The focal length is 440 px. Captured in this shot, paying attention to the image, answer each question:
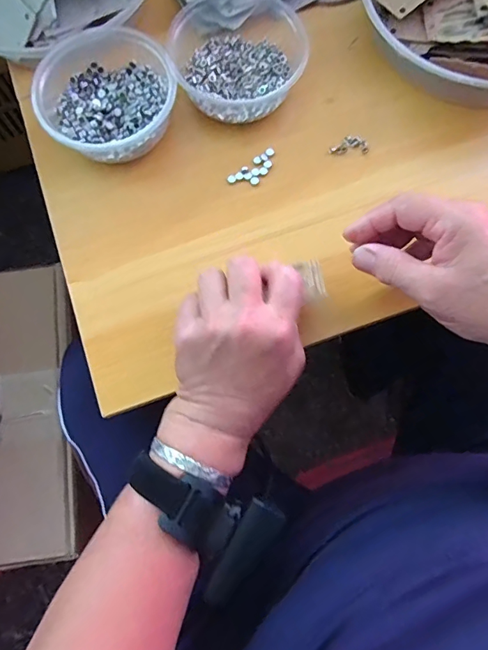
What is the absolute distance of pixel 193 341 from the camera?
280 mm

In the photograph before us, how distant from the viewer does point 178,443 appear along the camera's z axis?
28.4cm

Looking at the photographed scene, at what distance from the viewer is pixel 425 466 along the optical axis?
0.381m

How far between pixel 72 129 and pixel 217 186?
0.125 metres

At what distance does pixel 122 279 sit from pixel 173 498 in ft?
0.578

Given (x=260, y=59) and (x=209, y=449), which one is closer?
(x=209, y=449)

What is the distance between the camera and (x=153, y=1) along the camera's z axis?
1.349ft

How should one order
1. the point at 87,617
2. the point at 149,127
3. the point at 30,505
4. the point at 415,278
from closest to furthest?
the point at 87,617
the point at 415,278
the point at 149,127
the point at 30,505

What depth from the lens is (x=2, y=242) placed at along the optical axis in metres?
1.067

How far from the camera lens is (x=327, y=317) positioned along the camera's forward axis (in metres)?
0.360

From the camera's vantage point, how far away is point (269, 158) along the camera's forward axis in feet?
1.234

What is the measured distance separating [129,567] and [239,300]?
0.543 ft

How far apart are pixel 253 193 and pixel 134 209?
10.1 centimetres

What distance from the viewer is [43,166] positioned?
380 mm

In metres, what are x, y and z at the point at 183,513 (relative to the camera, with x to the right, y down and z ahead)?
(-0.037, 0.114, 0.268)

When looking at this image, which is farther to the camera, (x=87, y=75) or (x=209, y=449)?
(x=87, y=75)

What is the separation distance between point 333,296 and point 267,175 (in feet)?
0.381

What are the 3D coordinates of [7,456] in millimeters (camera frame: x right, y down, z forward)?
(-247, 137, 464)

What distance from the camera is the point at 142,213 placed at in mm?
374

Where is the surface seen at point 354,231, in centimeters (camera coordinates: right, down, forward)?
(7.5, -6.3, 30.1)

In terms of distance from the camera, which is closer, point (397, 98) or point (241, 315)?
point (241, 315)

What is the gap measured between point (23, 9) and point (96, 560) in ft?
1.413

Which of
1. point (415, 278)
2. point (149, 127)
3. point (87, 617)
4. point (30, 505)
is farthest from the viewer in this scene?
point (30, 505)
